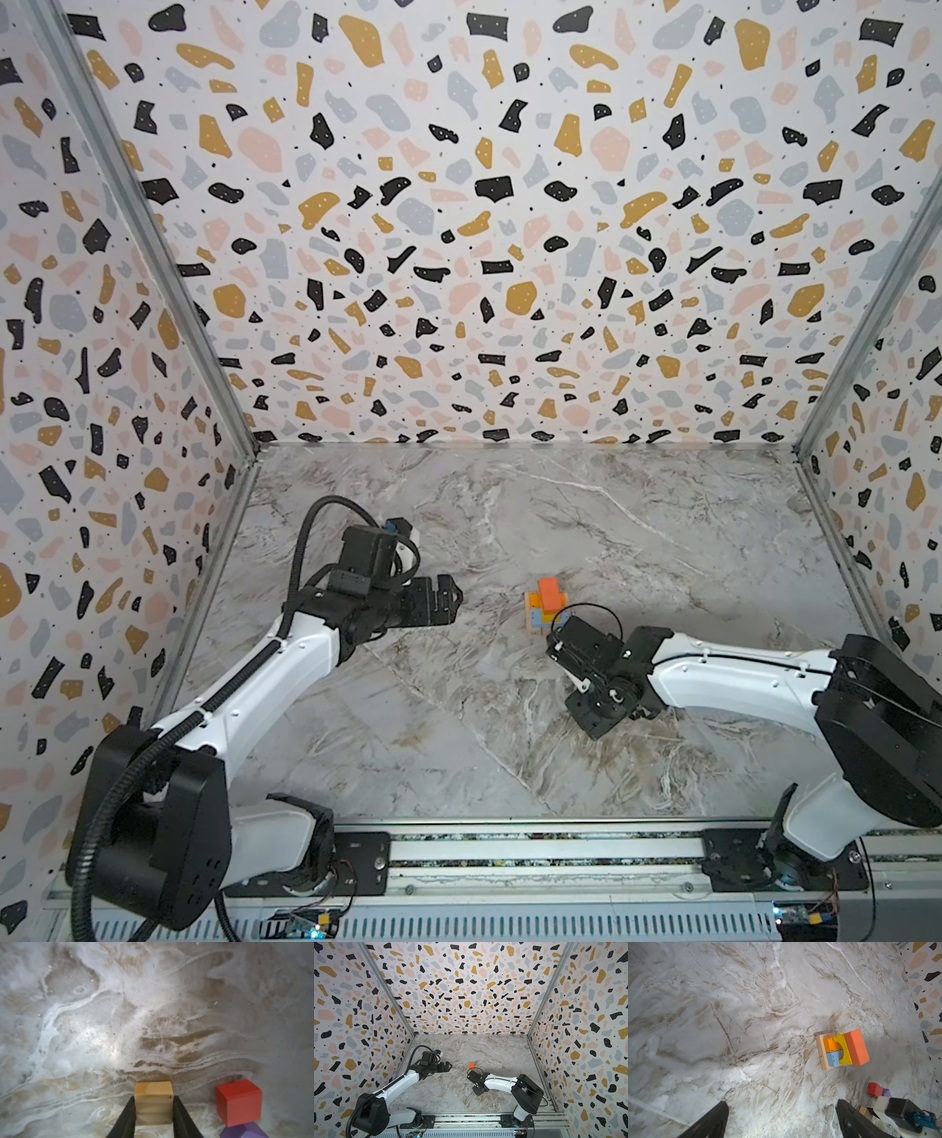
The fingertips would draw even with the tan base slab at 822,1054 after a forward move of 154 millimeters.
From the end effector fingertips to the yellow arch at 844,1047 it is 178 millimeters.
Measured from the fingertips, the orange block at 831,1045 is 186 millimeters away.
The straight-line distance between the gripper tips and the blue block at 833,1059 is 178 millimeters.
